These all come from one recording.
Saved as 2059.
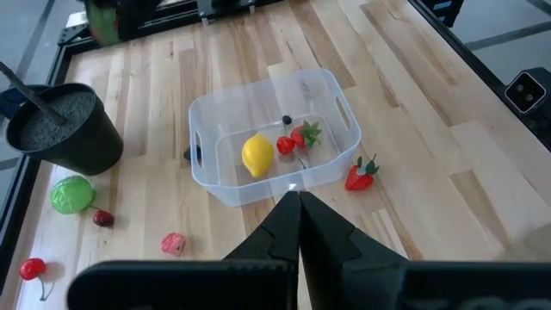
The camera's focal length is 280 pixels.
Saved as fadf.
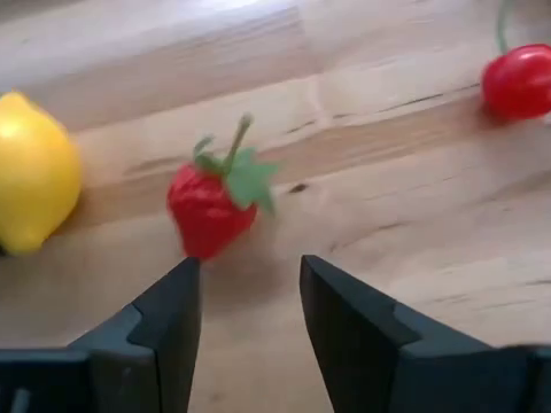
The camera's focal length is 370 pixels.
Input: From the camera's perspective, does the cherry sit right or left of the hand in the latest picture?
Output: Right.
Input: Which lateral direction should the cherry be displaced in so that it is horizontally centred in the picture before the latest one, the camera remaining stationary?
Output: Right.
